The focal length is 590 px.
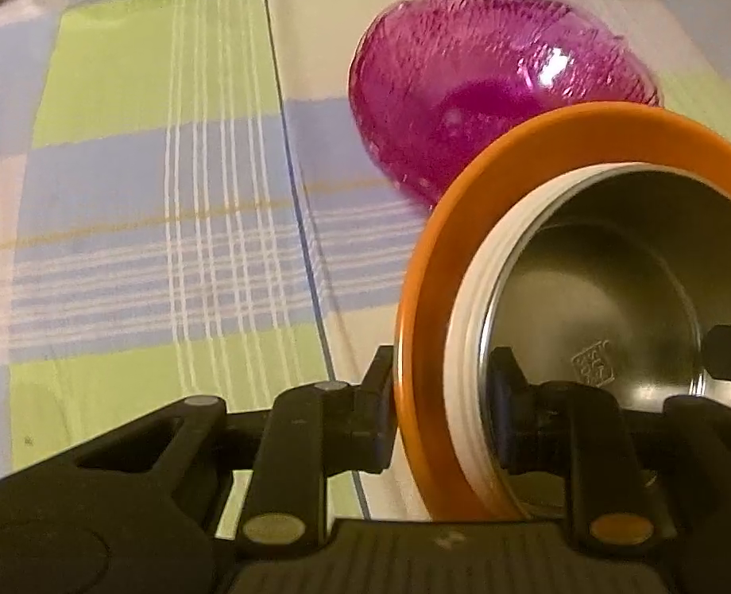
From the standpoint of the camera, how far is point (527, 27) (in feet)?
1.16

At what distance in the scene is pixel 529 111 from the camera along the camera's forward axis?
0.35 meters

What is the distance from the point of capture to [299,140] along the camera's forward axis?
14.08 inches

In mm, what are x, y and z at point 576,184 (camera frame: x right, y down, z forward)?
(52, -28, 140)

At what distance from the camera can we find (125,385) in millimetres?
291

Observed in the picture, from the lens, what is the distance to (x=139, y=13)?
40.8 centimetres

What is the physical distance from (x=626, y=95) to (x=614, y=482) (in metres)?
0.31

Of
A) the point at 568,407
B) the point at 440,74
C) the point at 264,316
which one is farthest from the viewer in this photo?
the point at 440,74

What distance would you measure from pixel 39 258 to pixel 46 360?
6.5cm

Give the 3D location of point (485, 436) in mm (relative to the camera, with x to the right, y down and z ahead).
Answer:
(25, 31, 125)

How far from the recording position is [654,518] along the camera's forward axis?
6.2 centimetres

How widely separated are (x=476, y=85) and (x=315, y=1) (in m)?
0.15

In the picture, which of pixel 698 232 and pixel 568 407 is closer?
pixel 568 407

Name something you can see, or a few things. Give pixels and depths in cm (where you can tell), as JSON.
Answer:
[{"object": "checked cloth", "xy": [108, 188], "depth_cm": 34.1}, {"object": "pink glass bowl", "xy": [464, 71]}, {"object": "orange-rimmed steel bowl", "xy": [624, 285], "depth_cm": 18.0}]

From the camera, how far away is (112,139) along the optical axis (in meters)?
0.36

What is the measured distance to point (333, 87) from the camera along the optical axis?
14.86 inches

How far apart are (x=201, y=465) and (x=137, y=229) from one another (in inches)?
10.81
